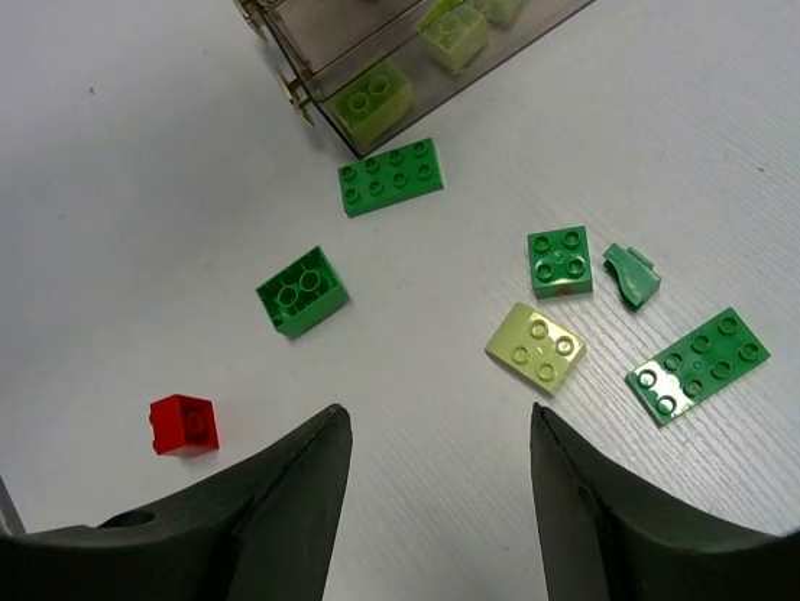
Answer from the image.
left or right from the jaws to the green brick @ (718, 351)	Right.
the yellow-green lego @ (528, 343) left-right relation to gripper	Right.
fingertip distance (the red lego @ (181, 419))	23.6 centimeters.
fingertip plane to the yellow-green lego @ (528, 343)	11.1 centimeters.
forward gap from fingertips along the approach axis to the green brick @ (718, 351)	10.0 centimeters.
